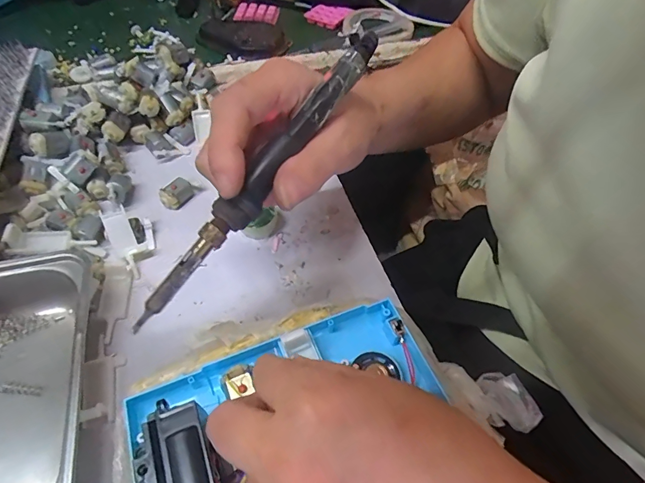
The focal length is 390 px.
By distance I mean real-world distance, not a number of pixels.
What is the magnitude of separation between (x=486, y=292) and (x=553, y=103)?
0.595 feet

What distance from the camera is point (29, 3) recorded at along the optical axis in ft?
1.85

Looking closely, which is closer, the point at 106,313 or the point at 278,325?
the point at 278,325

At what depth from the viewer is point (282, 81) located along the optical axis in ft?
0.66

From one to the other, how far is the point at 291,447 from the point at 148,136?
1.079 ft

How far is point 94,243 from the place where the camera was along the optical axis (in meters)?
0.30

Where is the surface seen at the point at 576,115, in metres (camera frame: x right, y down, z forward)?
(0.122, -0.061, 0.198)

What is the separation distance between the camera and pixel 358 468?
0.13m

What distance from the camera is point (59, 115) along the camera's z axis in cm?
34.6

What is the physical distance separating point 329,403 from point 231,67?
1.396 ft

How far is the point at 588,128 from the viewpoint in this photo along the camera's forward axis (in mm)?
194

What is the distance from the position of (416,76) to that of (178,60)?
0.853 ft

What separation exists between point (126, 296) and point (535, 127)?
11.36 inches

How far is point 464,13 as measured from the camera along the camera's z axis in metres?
0.38

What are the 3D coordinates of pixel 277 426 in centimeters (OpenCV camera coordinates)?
(-1.7, 6.9, 14.6)

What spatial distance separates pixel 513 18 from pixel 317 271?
22.6cm

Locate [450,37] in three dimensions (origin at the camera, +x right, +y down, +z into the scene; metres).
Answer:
(0.118, -0.189, 0.376)

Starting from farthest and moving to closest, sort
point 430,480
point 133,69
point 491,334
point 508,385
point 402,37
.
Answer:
point 402,37 > point 133,69 > point 491,334 > point 508,385 > point 430,480

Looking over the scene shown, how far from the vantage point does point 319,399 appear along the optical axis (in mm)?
144

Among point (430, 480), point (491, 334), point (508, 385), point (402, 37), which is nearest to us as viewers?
point (430, 480)

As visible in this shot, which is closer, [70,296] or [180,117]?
[70,296]

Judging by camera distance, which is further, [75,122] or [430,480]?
[75,122]

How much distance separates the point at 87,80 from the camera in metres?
0.45
